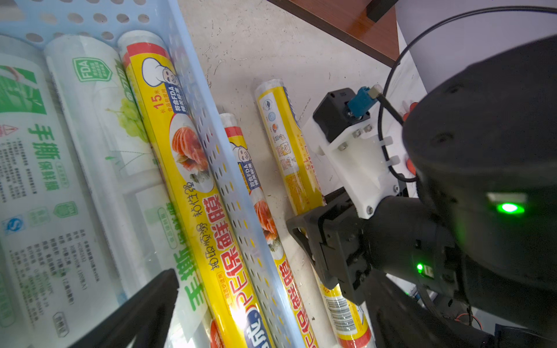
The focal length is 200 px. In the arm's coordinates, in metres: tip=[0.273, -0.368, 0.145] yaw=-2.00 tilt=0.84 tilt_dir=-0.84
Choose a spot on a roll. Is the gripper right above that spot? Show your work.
Roll: pixel (138, 214)
Going straight down, the gripper lands at: (235, 260)
Gap right in the picture ≈ -0.075 m
Gap up in the picture ≈ 0.034 m
Picture right, in the arm's axes = (cos(yaw), sin(yaw)) = (cos(-2.00), sin(-2.00)) = (-0.416, -0.909)
Picture up, in the arm's axes = (-sin(yaw), cos(yaw)) = (0.909, -0.416)
Move = gap right × picture right + gap up × picture up = -0.075 × (-0.416, -0.909) + 0.034 × (0.909, -0.416) = (0.062, 0.054) m
Goal = tip + move = (0.273, -0.368) + (0.062, 0.054) = (0.335, -0.314) m
Distance to move = √(0.062² + 0.054²) = 0.082 m
Lined up (within 0.02 m)? 0.082 ≥ 0.02, so no
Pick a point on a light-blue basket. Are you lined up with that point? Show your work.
Light-blue basket: pixel (99, 23)
Going straight down, the gripper lands at: (235, 260)
Gap right in the picture ≈ -0.121 m
Gap up in the picture ≈ 0.170 m
Picture right, in the arm's axes = (cos(yaw), sin(yaw)) = (cos(-2.00), sin(-2.00)) = (-0.416, -0.909)
Picture up, in the arm's axes = (-sin(yaw), cos(yaw)) = (0.909, -0.416)
Move = gap right × picture right + gap up × picture up = -0.121 × (-0.416, -0.909) + 0.170 × (0.909, -0.416) = (0.205, 0.039) m
Goal = tip + move = (0.273, -0.368) + (0.205, 0.039) = (0.478, -0.329) m
Distance to move = √(0.205² + 0.039²) = 0.209 m
Lined up (within 0.02 m)? 0.209 ≥ 0.02, so no
